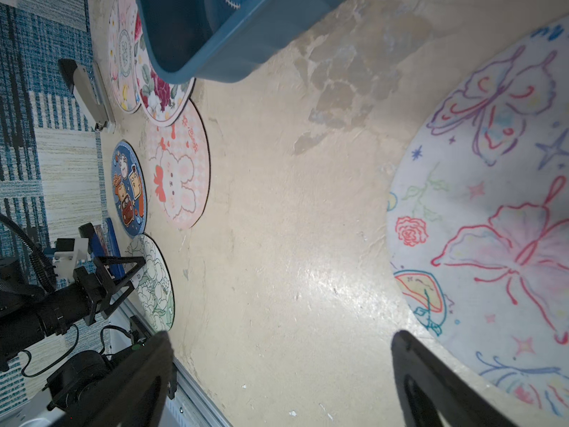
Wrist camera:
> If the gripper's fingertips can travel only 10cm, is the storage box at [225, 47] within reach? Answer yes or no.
no
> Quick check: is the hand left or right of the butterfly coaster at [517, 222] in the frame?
left
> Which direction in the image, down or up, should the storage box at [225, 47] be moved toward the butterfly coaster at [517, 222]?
down
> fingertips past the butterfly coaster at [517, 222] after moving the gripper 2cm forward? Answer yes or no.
no
